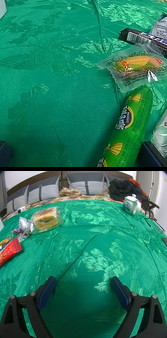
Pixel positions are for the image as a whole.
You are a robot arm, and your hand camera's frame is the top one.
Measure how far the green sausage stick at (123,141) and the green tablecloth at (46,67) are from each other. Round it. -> From the green sausage stick at (123,141) to the green tablecloth at (46,67) it is 4 in.
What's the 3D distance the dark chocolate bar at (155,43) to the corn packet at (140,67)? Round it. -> Going straight from the dark chocolate bar at (155,43) to the corn packet at (140,67) covers 3 in.
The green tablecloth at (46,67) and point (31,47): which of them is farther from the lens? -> Given the green tablecloth at (46,67) and point (31,47), the farther one from the lens is point (31,47).
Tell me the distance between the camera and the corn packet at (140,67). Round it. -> Looking through the camera, the corn packet at (140,67) is about 6 in away.
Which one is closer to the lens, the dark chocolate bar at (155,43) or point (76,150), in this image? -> Comparing how far the dark chocolate bar at (155,43) and point (76,150) are from the camera, the nearer is point (76,150).
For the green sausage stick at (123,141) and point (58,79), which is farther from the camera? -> Of the pair the green sausage stick at (123,141) and point (58,79), the one farther out is point (58,79).
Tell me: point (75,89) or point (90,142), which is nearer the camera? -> Comparing point (75,89) with point (90,142), the nearer to the camera is point (90,142).
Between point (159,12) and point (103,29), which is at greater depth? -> Between point (159,12) and point (103,29), the more distant from the lens is point (159,12).
